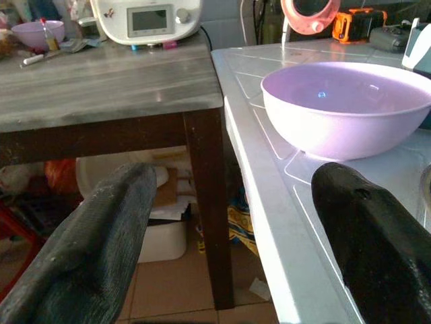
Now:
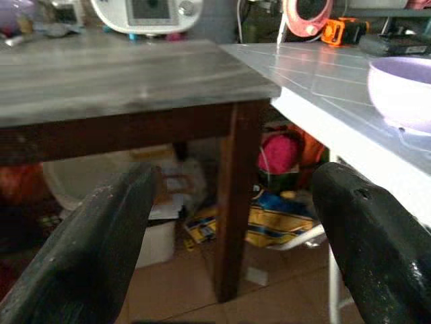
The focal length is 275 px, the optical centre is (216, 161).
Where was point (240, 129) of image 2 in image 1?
[189, 139]
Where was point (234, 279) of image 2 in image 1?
[228, 287]
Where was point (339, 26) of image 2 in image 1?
[345, 20]
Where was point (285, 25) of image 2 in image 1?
[288, 23]
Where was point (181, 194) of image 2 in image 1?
[187, 196]
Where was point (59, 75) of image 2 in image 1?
[39, 89]
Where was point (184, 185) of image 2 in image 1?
[192, 188]
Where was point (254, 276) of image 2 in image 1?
[257, 288]
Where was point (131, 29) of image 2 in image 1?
[130, 41]
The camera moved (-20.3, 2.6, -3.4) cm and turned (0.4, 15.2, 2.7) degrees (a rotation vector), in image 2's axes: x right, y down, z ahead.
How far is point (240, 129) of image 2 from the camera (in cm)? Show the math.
Match in image 1: (189, 139)
Lens distortion: small
Without the rotation = (189, 139) rotated by (-0.4, -15.2, -2.7) degrees = (110, 143)
Shift in x = 110 - 240 = -130 px
Pixels from centre = 110 - 216 = -106 px
Depth = (focal length * move right - pixels from centre * move ahead) / shift = (275 * (-20.3) - (-106) * (-3.4)) / (-130) = (-5582.5 - 360.4) / (-130) = -5942.9 / (-130) = 45.7 cm
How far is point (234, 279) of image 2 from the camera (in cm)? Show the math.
Match in image 1: (228, 287)
Lens distortion: small
Without the rotation = (228, 287) rotated by (-0.4, -15.2, -2.7) degrees = (160, 293)
Shift in x = 160 - 234 = -74 px
Pixels from centre = 160 - 216 = -56 px
Depth = (focal length * move right - pixels from centre * move ahead) / shift = (275 * (-20.3) - (-56) * (-3.4)) / (-74) = (-5582.5 - 190.4) / (-74) = -5772.9 / (-74) = 78.0 cm
